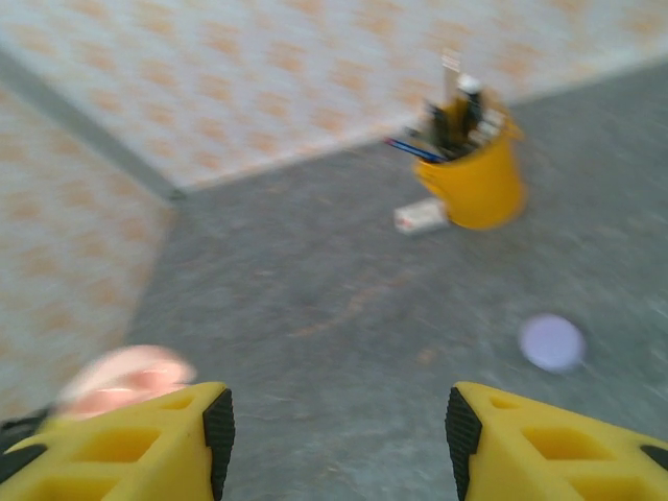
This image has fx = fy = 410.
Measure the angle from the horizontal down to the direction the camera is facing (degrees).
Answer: 46 deg
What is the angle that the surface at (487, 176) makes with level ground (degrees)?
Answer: 89 deg
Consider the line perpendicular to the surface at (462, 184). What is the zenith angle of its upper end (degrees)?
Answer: 88 deg
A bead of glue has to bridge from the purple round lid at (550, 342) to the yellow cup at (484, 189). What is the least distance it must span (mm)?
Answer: 123 millimetres
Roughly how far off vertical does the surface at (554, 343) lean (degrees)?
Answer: 88 deg
